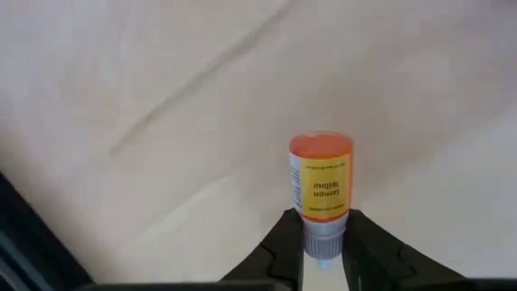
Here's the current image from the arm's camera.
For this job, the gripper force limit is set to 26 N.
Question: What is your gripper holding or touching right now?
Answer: A small orange bottle.

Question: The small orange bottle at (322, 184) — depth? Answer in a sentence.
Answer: It's 8.3 centimetres away.

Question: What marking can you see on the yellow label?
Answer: It has dark printed text that appears upside down.

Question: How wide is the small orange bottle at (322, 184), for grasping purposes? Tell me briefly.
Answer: Something like 1.7 centimetres.

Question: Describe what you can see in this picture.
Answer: A small orange bottle with a yellow label and a whitish cap is between the dark gripper fingers, above a pale, creased surface, with something dark at the left edge.

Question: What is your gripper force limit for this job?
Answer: 26 N.

